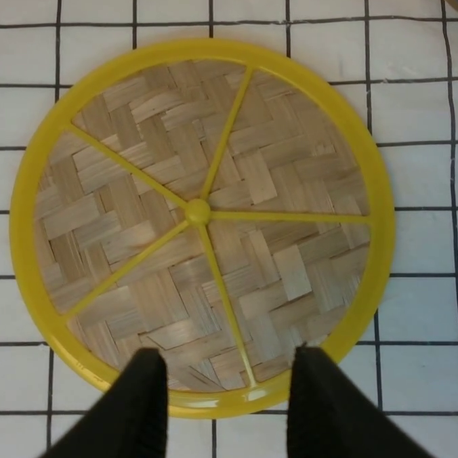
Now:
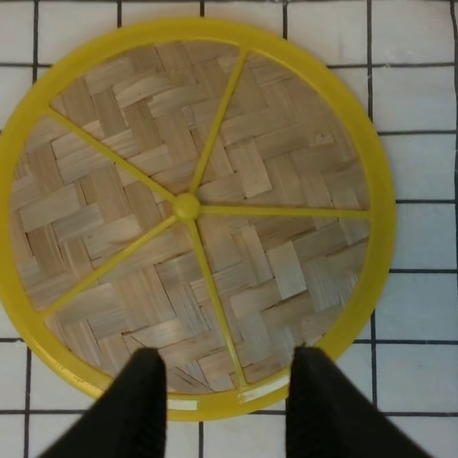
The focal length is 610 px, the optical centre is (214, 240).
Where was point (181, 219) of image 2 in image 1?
[193, 223]
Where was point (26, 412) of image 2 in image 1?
[48, 413]
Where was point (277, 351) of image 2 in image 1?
[285, 351]
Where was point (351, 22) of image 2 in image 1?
[350, 41]
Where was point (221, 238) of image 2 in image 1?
[231, 243]
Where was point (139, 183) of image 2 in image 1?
[154, 191]
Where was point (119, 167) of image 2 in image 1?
[135, 177]
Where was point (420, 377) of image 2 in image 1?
[423, 375]
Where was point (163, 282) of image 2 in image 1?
[176, 284]
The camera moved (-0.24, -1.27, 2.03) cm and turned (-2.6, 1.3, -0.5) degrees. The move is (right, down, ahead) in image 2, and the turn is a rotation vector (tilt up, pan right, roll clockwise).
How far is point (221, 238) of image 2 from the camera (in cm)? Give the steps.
Match in image 1: (231, 243)
Lens distortion: small
Corrected for the turn = (231, 243) rotated by (2.6, -1.3, 0.5) degrees = (217, 215)
Shift in y = 215 - 238 = -23 px
Pixels from centre = 215 - 240 = -25 px
Depth = (focal length * move down - pixels from centre * move ahead) / shift = (610 * (-1.27) - (-25) * 2.03) / (-23) = (-774.7 - (-50.75)) / (-23) = -723.95 / (-23) = 31.5 cm
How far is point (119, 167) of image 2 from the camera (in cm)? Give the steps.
Match in image 1: (135, 177)
Lens distortion: small
Corrected for the turn = (135, 177) rotated by (2.6, -1.3, 0.5) degrees = (121, 148)
Shift in y = 148 - 167 = -19 px
Pixels from centre = 148 - 240 = -92 px
Depth = (focal length * move down - pixels from centre * move ahead) / shift = (610 * (-1.27) - (-92) * 2.03) / (-19) = (-774.7 - (-186.76)) / (-19) = -587.94 / (-19) = 30.9 cm
